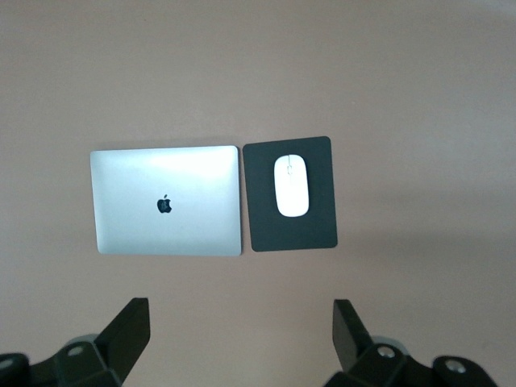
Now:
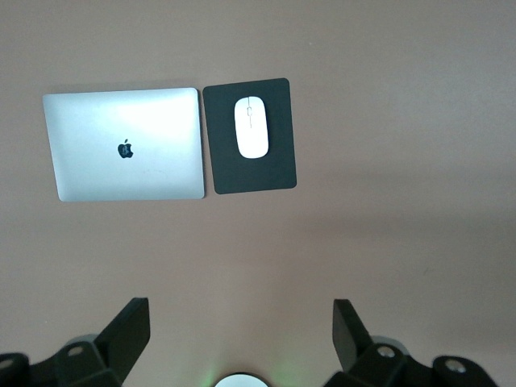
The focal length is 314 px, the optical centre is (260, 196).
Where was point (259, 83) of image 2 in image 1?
[299, 141]
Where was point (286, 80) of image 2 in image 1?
[327, 138]
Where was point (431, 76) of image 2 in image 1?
[484, 134]
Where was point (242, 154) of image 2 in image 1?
[281, 212]
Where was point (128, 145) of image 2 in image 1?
[167, 200]
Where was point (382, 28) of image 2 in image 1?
[428, 87]
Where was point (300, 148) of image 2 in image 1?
[341, 207]
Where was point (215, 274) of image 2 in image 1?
[249, 335]
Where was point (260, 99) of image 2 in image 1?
[300, 157]
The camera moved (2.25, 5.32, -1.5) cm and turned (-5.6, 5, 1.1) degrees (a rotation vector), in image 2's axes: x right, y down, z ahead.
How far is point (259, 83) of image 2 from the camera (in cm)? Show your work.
Same point in image 1: (299, 141)
Lens distortion: small
Without the rotation = (299, 141) rotated by (5.6, -5, -1.1) degrees = (271, 109)
Disparity in y = 109 - 83 = 26 px
Pixels from centre = 109 - 196 = -87 px
Depth = (focal length * move down - pixels from centre * move ahead) / disparity = (314 * 5.32 - (-87) * (-1.5)) / 26 = (1670.48 - 130.5) / 26 = 1539.98 / 26 = 59.2 cm
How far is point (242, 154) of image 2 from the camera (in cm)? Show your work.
Same point in image 1: (281, 212)
Lens distortion: small
Without the rotation = (281, 212) rotated by (5.6, -5, -1.1) degrees = (254, 181)
Disparity in y = 181 - 154 = 27 px
Pixels from centre = 181 - 196 = -15 px
Depth = (focal length * move down - pixels from centre * move ahead) / disparity = (314 * 5.32 - (-15) * (-1.5)) / 27 = (1670.48 - 22.5) / 27 = 1647.98 / 27 = 61.0 cm
